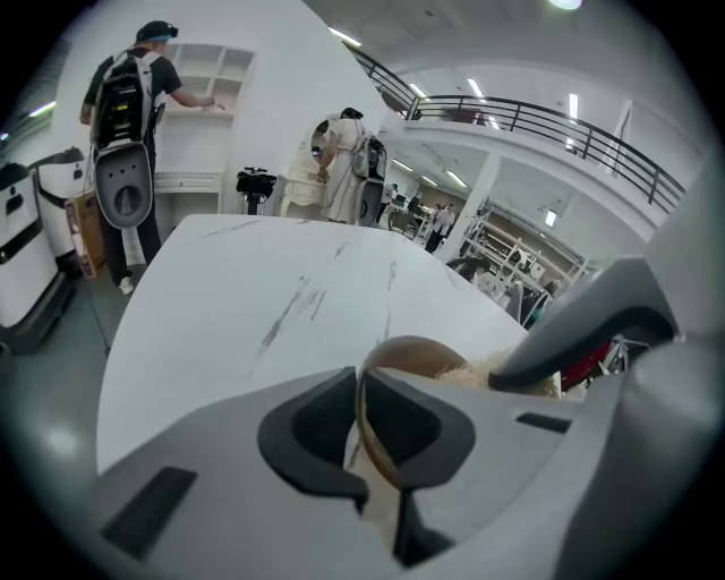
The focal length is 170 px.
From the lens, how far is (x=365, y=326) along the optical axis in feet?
0.660

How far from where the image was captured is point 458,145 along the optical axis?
8.801 ft

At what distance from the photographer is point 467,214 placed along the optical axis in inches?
108.19

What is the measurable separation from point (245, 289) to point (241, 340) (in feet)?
0.245

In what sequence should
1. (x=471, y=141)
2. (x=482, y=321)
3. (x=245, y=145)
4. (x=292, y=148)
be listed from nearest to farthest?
(x=482, y=321), (x=245, y=145), (x=292, y=148), (x=471, y=141)

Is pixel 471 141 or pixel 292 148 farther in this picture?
pixel 471 141

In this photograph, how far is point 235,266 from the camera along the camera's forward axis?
0.688ft

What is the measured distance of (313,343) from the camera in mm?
160

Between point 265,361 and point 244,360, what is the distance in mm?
19

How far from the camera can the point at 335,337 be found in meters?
0.176

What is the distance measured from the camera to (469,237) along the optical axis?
3.073 meters

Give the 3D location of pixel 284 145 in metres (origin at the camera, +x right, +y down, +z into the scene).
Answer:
(-0.804, -1.477, 1.408)

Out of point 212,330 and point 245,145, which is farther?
point 245,145

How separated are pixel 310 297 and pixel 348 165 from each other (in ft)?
4.816

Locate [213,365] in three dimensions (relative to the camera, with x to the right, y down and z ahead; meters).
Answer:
(-0.122, 0.066, 0.107)

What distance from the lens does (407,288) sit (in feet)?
1.027

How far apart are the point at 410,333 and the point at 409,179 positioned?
6.524 meters
